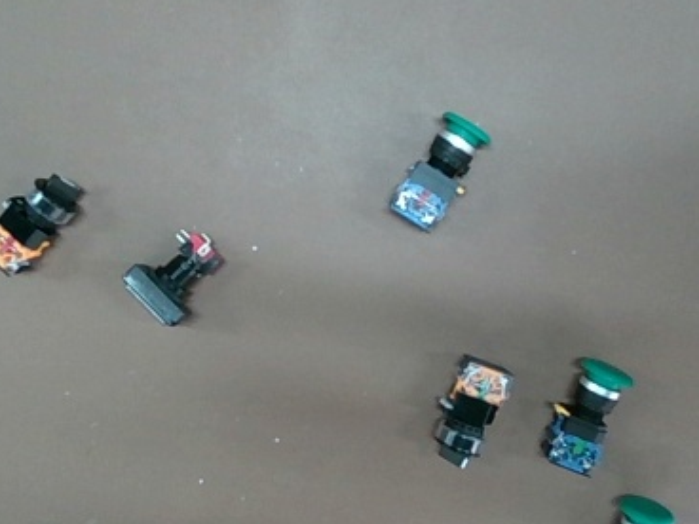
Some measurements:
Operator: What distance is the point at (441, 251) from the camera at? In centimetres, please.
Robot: 53.5 centimetres
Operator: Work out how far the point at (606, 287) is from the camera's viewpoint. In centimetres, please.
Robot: 53.6 centimetres
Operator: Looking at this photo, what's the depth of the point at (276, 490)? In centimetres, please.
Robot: 55.3 centimetres
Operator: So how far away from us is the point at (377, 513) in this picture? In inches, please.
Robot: 21.8 inches
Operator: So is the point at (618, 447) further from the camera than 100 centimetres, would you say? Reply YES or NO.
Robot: NO
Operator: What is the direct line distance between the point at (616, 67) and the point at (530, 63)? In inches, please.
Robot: 2.3 inches
